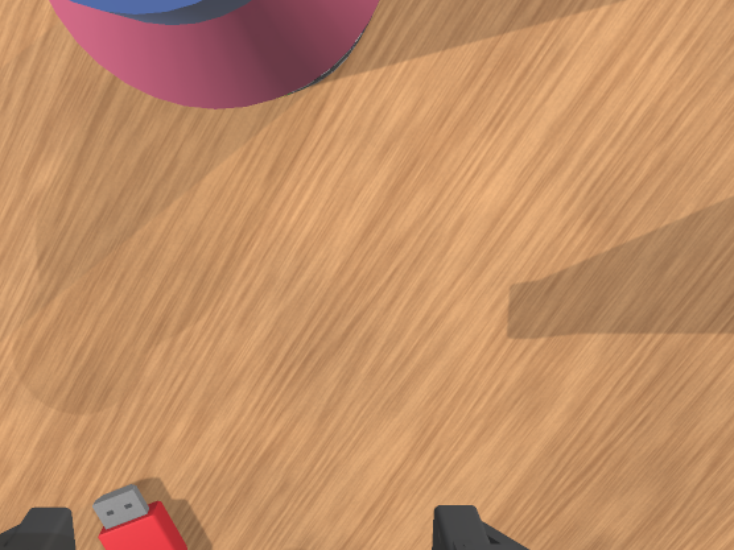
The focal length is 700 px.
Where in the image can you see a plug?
(141, 540)

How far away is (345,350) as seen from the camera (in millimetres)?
195

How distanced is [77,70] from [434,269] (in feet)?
0.348

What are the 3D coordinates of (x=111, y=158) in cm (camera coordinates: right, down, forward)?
(-6.7, -3.0, 17.8)

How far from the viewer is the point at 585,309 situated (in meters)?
0.194

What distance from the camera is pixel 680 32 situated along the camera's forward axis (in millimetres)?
175

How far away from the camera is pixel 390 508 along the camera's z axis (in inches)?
8.24

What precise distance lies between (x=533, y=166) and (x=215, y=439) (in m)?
0.117

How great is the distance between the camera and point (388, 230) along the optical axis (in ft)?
0.610

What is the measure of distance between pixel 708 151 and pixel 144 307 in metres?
0.153

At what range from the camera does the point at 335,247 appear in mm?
187

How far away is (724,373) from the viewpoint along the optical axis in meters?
0.201

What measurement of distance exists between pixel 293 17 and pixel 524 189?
0.383 feet

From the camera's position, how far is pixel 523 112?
0.179 meters

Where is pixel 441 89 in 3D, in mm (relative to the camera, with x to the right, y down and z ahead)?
(18, -47, 177)
